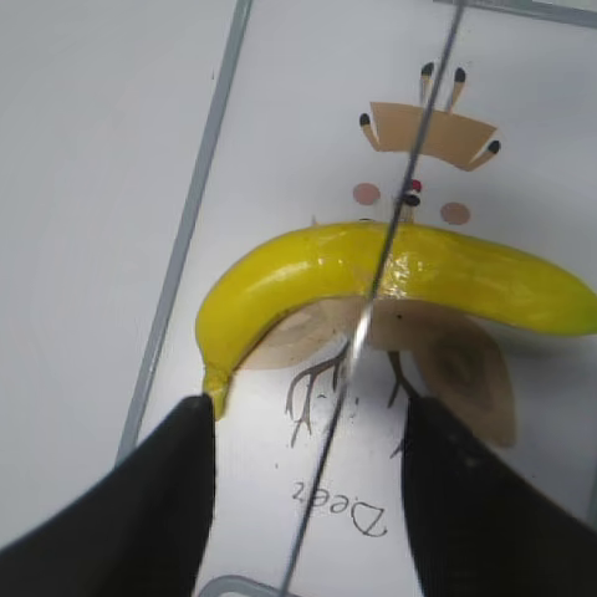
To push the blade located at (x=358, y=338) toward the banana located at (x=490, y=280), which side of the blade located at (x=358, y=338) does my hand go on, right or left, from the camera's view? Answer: left
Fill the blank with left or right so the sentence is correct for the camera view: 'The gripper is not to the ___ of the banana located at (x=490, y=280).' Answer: right
